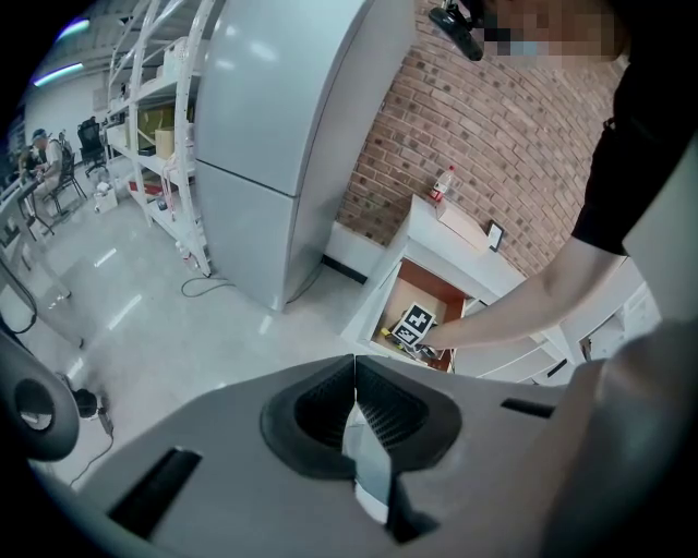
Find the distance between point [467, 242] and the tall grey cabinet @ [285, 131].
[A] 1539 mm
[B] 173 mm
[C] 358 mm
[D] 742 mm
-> [D]
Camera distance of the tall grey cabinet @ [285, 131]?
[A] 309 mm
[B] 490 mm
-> [A]
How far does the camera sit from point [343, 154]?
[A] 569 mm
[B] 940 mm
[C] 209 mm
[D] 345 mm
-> [A]
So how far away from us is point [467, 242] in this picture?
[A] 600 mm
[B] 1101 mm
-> [A]
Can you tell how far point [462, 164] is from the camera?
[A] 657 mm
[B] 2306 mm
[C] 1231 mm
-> [A]
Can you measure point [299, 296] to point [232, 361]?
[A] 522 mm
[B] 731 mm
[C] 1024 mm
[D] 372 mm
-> [A]
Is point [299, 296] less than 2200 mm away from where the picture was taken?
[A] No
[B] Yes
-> [B]
